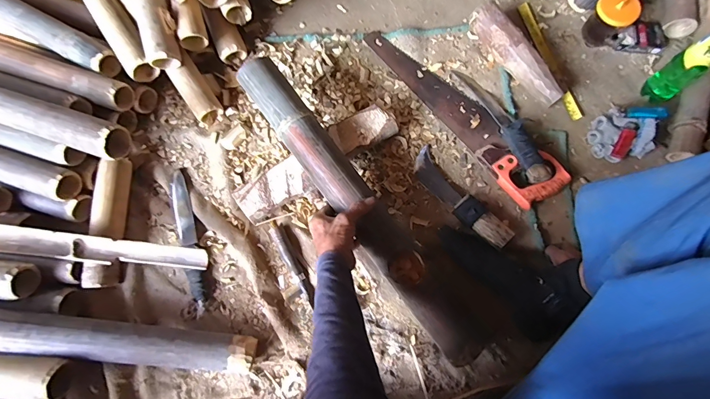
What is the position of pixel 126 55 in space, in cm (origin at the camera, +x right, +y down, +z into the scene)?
(-42.3, -26.7, 68.9)

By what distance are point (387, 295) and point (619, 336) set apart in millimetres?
383

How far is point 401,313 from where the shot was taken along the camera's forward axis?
638mm

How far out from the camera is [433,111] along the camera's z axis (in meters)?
0.733

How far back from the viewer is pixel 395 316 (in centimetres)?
63.7

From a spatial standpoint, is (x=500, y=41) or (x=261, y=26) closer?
(x=500, y=41)

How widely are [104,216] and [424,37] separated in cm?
71.2

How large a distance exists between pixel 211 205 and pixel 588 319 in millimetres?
627

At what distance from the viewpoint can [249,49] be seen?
0.774 metres

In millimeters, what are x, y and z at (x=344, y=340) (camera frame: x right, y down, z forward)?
(-10, 152, 389)

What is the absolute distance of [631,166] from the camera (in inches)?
26.45

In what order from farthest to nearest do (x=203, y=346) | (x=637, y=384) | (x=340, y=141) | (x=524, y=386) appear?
(x=340, y=141), (x=203, y=346), (x=524, y=386), (x=637, y=384)

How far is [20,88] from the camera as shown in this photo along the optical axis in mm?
675

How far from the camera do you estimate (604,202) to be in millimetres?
413

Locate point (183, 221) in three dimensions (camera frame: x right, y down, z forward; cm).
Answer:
(-31.9, 4.1, 69.2)

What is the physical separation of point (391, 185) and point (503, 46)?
360 mm

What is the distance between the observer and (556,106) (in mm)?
717

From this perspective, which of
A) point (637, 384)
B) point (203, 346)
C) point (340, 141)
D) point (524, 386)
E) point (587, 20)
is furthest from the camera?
point (587, 20)

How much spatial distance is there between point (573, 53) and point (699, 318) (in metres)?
0.668

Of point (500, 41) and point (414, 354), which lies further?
point (500, 41)

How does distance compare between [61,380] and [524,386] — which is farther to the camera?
[61,380]

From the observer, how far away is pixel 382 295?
0.648m

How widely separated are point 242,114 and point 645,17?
2.999ft
